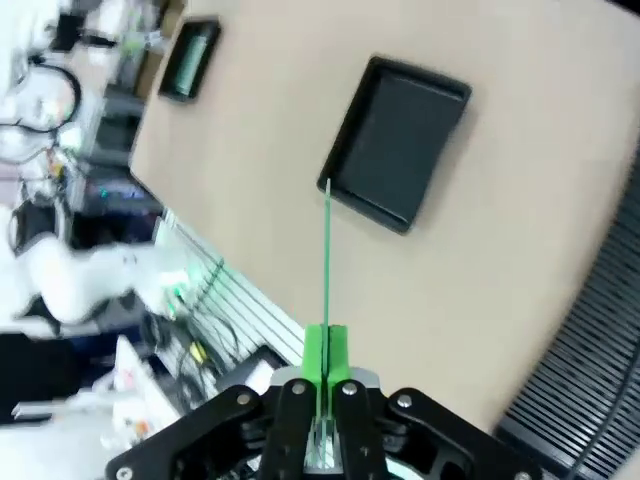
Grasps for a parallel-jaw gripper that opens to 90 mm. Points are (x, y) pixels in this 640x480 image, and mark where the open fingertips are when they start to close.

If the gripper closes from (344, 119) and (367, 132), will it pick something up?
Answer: Yes

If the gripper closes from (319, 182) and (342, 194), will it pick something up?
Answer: No

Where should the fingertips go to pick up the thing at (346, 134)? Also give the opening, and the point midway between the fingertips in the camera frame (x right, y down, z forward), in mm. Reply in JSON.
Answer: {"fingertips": [[433, 146], [459, 158]], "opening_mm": 34, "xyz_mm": [147, -112, 385]}

